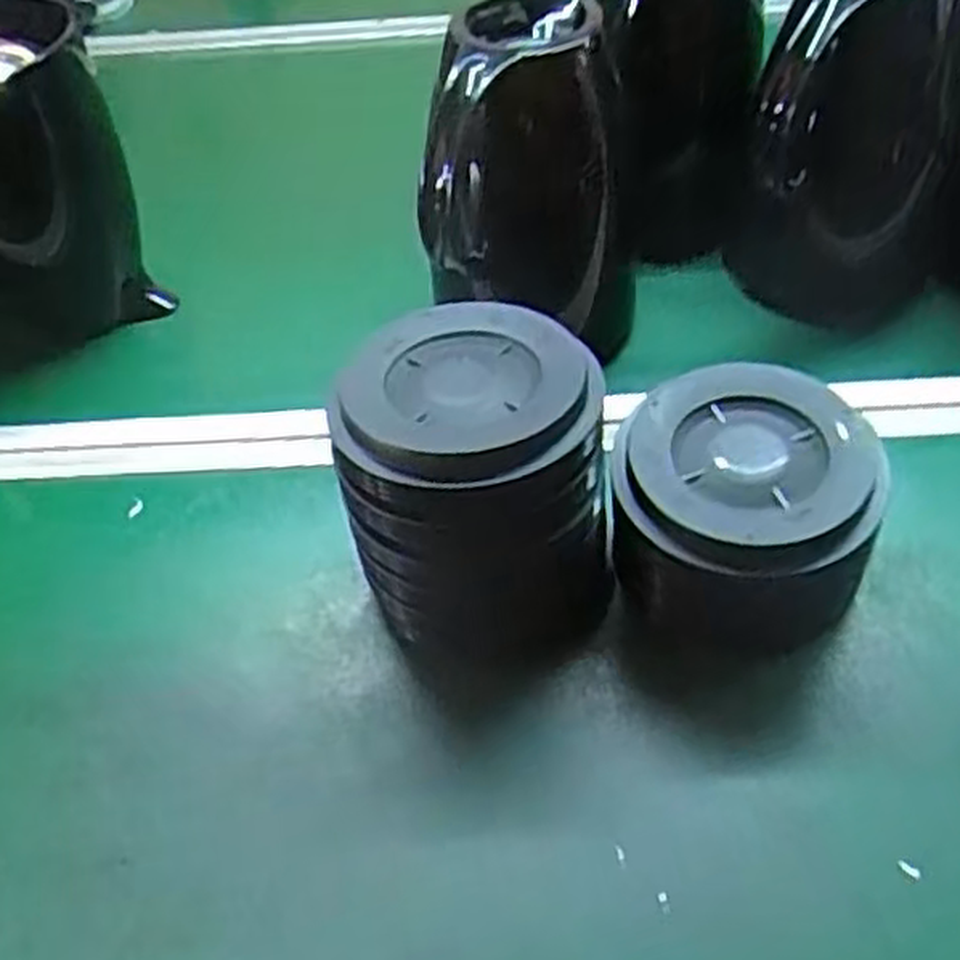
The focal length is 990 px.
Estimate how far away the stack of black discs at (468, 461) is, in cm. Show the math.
Edges: (473, 303), (473, 662)
True size ≈ 17.0 cm
Apparent size = 662 - 303 = 359 px
Distance from the camera = focal length * true size / apparent size = 990 * 17.0 / 359 = 46.9 cm
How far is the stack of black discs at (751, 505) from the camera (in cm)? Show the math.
Edges: (753, 362), (755, 650)
True size ≈ 13.9 cm
Apparent size = sqrt((755 - 753)^2 + (650 - 362)^2) = 288 px
Distance from the camera = focal length * true size / apparent size = 990 * 13.9 / 288 = 47.8 cm
